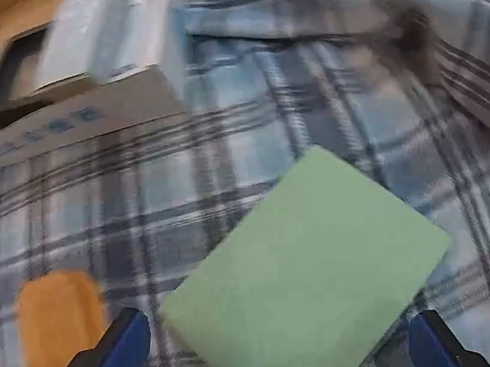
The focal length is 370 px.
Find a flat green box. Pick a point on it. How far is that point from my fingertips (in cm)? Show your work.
Where the fingertips would meet: pixel (278, 314), depth: about 12.9 cm
Flat green box: pixel (308, 280), depth: about 13.1 cm
Ahead = object depth - fingertip depth = 13.1 - 12.9 = 0.2 cm
Right of the fingertips: about 1.1 cm
Down from the fingertips: about -1.2 cm
Straight-line distance = sqrt(ahead^2 + right^2 + down^2) = sqrt(0.2^2 + 1.1^2 + (-1.2)^2) = 1.6 cm
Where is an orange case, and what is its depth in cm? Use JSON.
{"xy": [59, 322], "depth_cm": 12.9}
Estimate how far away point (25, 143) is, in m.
0.161
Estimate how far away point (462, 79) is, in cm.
13.3
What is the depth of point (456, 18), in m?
0.117
